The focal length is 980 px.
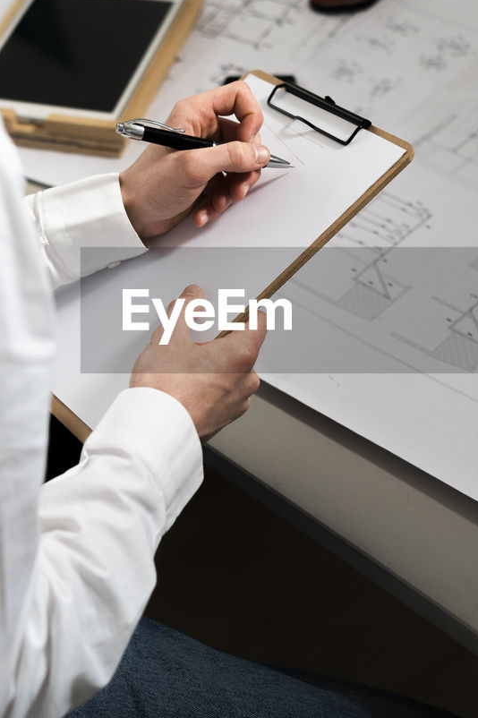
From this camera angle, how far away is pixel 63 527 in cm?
57

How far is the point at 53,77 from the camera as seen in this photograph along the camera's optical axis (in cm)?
94

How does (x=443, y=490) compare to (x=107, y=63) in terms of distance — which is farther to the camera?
(x=107, y=63)

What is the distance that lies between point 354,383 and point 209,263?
0.14 metres

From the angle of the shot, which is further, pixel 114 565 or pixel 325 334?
pixel 325 334

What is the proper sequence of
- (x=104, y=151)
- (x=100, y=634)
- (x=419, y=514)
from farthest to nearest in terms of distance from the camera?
(x=104, y=151)
(x=419, y=514)
(x=100, y=634)

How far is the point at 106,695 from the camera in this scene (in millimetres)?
686

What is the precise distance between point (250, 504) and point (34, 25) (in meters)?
0.68

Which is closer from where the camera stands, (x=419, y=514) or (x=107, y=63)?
(x=419, y=514)

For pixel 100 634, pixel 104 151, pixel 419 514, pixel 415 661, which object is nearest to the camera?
pixel 100 634

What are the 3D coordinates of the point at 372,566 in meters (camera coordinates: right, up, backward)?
(0.09, -0.13, -0.65)

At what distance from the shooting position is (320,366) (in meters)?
0.73

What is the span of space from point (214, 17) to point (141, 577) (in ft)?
2.27

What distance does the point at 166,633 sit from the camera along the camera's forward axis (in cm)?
78

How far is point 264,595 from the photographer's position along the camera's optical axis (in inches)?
49.9

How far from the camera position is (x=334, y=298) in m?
0.77

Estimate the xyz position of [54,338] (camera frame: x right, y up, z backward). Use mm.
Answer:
(-85, 9, -451)

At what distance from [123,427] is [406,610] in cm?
76

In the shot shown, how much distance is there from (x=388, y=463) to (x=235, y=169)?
0.24 meters

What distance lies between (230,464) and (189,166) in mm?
218

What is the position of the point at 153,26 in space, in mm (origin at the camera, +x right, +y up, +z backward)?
(-88, 343, -997)

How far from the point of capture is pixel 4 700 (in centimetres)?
49

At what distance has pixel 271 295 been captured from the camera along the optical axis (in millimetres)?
701
